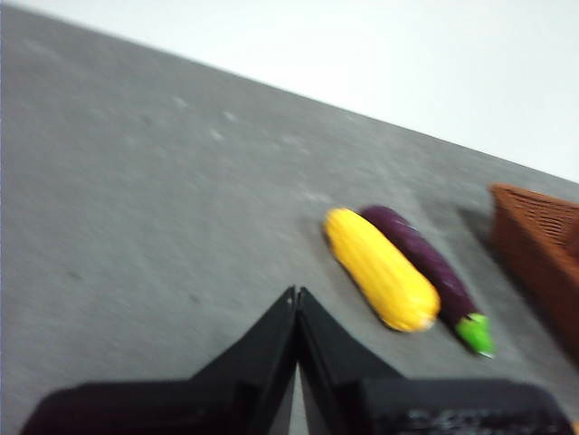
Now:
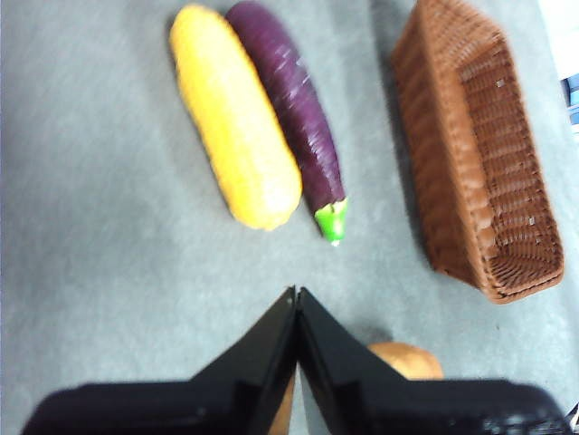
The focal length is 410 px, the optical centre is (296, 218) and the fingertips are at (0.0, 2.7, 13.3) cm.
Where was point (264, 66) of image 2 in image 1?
[389, 231]
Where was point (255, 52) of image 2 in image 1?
[381, 226]
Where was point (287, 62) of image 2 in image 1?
[404, 226]
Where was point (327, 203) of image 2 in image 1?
[463, 315]
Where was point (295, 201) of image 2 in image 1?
[435, 305]
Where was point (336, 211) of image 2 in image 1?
[473, 320]
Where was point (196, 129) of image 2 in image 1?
[347, 273]
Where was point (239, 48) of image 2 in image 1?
[371, 225]
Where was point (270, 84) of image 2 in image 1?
[397, 241]
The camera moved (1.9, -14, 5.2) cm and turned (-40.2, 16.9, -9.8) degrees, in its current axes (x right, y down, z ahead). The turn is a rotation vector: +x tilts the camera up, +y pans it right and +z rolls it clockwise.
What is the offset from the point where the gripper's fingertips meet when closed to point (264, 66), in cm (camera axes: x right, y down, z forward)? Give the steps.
Same point in image 1: (389, 231)
Lens distortion: small
Without the rotation = (389, 231) rotated by (40.2, -16.9, 9.8) degrees = (295, -93)
Parallax in y = -93 - 66 = -159 px
Pixels from centre = -93 - 218 = -311 px
Depth = (focal length × move down - pixels from centre × move ahead) / parallax = (410 × (-14) - (-311) × 5.2) / (-159) = (-5740 - (-1617.2)) / (-159) = -4122.8 / (-159) = 25.9 cm
Right of the camera = (x - centre x) × depth / focal length = (264 - 296) × 25.9 / 410 = -2.0 cm
Down from the camera = (y - centre y) × depth / focal length = (66 - 218) × 25.9 / 410 = -9.6 cm
From the fingertips = (right, down, depth) - fingertips = (-2.0, -9.6, 25.9) - (0.0, 2.7, 13.3) = (-2.0, -12.3, 12.6) cm
Between the fingers? no
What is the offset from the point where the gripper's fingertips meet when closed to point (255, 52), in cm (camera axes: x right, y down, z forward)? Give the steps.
Same point in image 1: (381, 226)
Lens distortion: small
Without the rotation = (381, 226) rotated by (40.2, -16.9, 9.8) degrees = (287, -104)
Parallax in y = -104 - 52 = -156 px
Pixels from centre = -104 - 218 = -322 px
Depth = (focal length × move down - pixels from centre × move ahead) / parallax = (410 × (-14) - (-322) × 5.2) / (-156) = (-5740 - (-1674.4)) / (-156) = -4065.6 / (-156) = 26.1 cm
Right of the camera = (x - centre x) × depth / focal length = (255 - 296) × 26.1 / 410 = -2.6 cm
Down from the camera = (y - centre y) × depth / focal length = (52 - 218) × 26.1 / 410 = -10.6 cm
From the fingertips = (right, down, depth) - fingertips = (-2.6, -10.6, 26.1) - (0.0, 2.7, 13.3) = (-2.6, -13.3, 12.8) cm
Between the fingers? no
